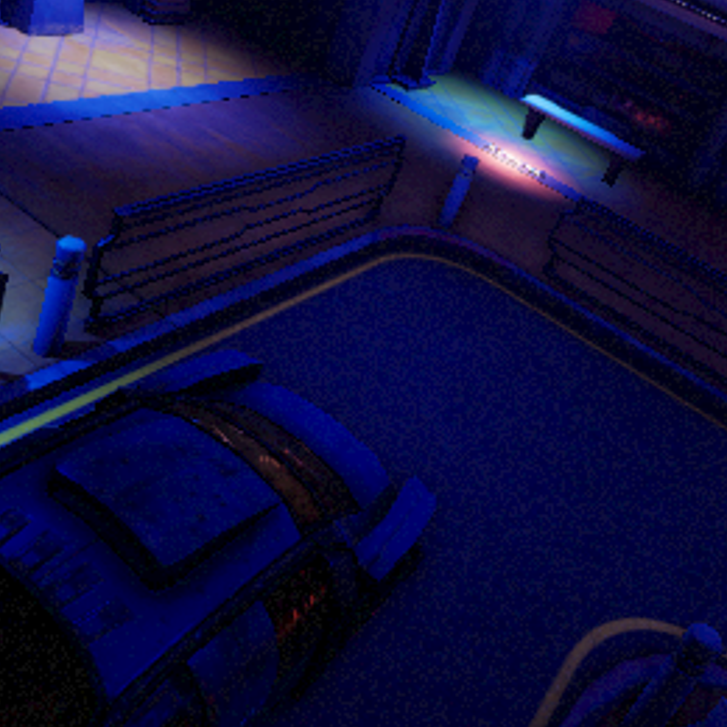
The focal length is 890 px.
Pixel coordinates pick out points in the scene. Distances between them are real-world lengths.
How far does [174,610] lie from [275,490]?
96 centimetres

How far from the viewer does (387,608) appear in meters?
7.06

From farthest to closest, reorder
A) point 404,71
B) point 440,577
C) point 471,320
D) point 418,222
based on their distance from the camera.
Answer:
point 404,71 > point 418,222 > point 471,320 > point 440,577

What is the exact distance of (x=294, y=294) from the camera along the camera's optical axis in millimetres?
10014

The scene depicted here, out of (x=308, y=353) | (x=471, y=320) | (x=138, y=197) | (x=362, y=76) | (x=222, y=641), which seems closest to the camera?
(x=222, y=641)

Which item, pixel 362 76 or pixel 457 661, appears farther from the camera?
pixel 362 76

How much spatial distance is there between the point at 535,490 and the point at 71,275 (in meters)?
4.65

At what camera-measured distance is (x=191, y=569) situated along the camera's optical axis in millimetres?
4478

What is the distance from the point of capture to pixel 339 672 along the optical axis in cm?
650

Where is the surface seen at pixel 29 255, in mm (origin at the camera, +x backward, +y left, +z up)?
(-8595, 3185, 1081)

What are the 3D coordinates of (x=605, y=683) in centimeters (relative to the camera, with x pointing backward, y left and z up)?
(-695, -177, -225)

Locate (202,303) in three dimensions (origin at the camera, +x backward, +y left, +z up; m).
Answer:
(-8.95, 1.59, 0.65)

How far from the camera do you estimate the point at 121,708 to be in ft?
13.0

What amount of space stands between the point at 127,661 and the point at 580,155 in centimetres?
1514

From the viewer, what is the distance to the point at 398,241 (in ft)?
38.5

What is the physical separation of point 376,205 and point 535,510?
482 centimetres

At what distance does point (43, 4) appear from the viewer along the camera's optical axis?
12.7m

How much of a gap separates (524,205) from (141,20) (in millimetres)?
7344

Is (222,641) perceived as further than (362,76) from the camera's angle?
No

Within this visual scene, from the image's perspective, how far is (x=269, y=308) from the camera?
9625 mm

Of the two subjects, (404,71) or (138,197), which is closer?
(138,197)

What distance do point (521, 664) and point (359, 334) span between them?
3934mm

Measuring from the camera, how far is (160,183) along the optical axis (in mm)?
10586
